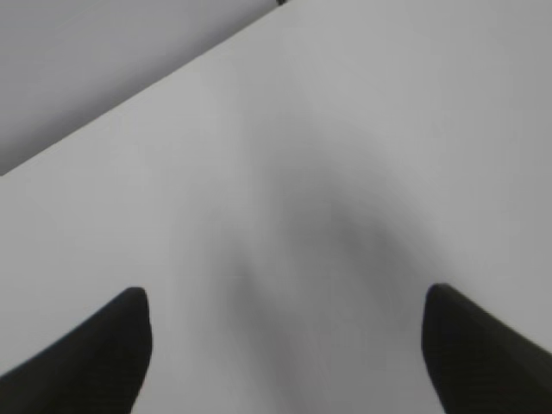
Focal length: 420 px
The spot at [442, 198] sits 0.208 meters from the camera.
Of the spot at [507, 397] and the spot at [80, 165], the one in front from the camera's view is the spot at [507, 397].
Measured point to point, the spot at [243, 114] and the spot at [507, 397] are 0.227 meters apart.
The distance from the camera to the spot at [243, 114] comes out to 0.277 meters.
